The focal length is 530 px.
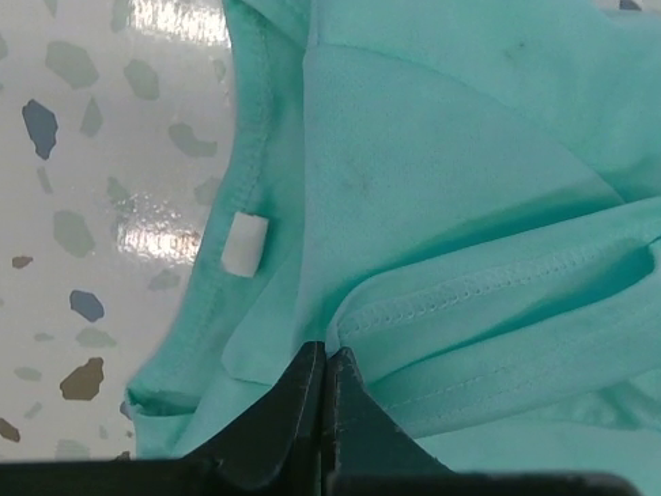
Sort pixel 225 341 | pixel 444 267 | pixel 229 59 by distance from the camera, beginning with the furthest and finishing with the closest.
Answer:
pixel 225 341 > pixel 229 59 > pixel 444 267

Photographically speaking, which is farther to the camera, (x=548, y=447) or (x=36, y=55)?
(x=548, y=447)

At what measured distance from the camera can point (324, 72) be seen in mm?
176

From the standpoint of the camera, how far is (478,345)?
0.174 metres

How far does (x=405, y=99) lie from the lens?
7.12 inches

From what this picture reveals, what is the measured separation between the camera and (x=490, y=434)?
227 mm

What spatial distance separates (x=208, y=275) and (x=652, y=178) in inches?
7.07

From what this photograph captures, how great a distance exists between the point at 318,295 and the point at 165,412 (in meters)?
0.109

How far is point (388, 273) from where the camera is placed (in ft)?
0.558

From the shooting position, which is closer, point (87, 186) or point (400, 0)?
point (400, 0)

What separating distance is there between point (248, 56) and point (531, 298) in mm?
134

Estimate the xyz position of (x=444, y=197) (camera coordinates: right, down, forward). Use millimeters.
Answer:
(40, -18, 185)

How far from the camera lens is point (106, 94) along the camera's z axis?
20.8 cm

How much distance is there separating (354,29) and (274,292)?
4.02 inches

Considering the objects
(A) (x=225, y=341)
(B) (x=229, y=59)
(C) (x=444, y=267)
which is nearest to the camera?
(C) (x=444, y=267)

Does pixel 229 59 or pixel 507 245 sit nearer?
pixel 507 245

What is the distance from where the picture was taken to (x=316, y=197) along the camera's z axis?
0.178 m

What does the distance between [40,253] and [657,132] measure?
25.0 centimetres

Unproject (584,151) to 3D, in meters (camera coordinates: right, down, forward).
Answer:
(0.096, -0.036, 0.196)

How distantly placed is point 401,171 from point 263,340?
87 mm

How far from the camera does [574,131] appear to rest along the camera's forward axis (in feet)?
0.637

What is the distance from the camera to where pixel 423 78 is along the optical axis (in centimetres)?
18.3

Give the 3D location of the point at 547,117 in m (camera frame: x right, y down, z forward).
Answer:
(0.080, -0.048, 0.192)
